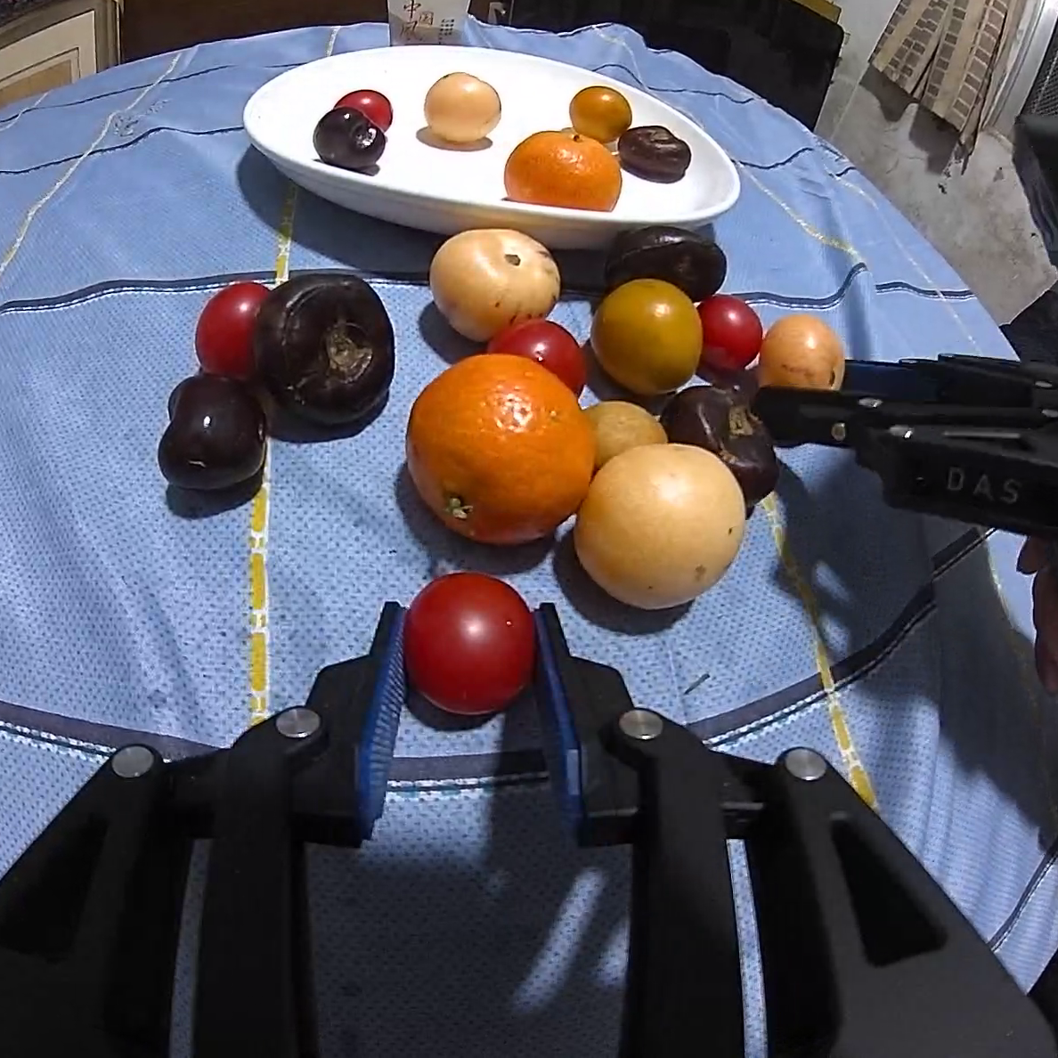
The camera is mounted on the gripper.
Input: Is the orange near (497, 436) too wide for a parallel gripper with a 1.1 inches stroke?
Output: yep
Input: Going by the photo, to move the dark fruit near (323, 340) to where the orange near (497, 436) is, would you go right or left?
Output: right
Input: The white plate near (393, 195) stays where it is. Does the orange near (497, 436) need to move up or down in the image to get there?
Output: up
